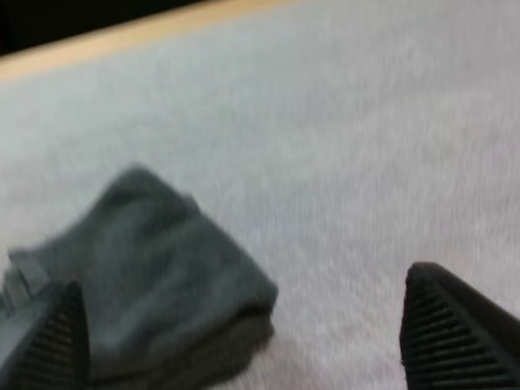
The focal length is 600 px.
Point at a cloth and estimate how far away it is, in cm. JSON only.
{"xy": [163, 280], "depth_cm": 37.2}
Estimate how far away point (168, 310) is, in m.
0.34
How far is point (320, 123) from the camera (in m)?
0.55
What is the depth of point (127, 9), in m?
1.04
